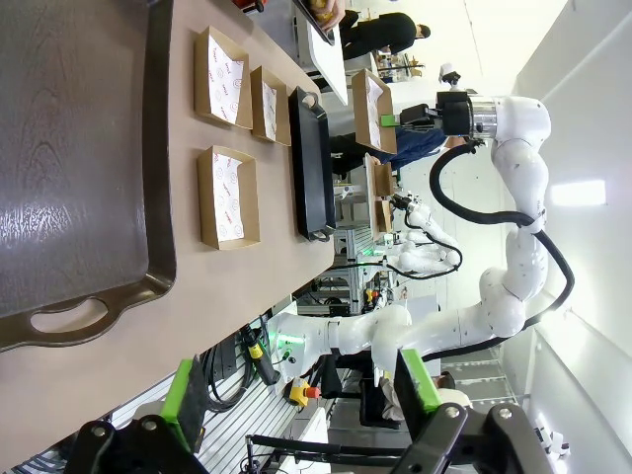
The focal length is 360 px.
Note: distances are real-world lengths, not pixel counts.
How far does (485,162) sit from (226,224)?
4.845m

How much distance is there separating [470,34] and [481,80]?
0.605 metres

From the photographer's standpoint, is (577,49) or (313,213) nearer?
(313,213)

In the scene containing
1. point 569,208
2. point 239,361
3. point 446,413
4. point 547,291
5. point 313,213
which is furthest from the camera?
point 547,291

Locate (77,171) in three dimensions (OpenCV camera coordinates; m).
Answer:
(-0.214, -0.067, 0.278)

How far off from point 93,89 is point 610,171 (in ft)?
9.353

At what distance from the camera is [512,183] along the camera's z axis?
601 millimetres

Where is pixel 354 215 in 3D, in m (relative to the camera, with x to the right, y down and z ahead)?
(0.340, -0.218, 2.725)

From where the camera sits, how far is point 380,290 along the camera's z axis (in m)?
2.844

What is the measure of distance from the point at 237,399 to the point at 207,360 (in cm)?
18.2

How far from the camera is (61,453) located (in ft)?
0.999

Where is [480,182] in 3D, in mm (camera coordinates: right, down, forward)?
(2378, -864, 4558)

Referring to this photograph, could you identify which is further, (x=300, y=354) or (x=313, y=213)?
(x=300, y=354)

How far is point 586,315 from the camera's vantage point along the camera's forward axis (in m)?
2.281

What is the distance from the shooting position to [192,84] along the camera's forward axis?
46.6cm

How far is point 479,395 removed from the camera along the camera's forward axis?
165.17 inches

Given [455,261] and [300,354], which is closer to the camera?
[300,354]

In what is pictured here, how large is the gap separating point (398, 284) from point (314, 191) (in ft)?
7.606

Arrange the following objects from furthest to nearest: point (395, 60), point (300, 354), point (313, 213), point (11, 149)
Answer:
point (395, 60) → point (300, 354) → point (313, 213) → point (11, 149)

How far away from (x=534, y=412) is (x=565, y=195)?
238.0 cm

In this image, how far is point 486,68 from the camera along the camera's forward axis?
364.0 centimetres

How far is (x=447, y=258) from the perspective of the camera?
2.502m

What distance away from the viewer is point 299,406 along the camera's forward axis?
1.183m
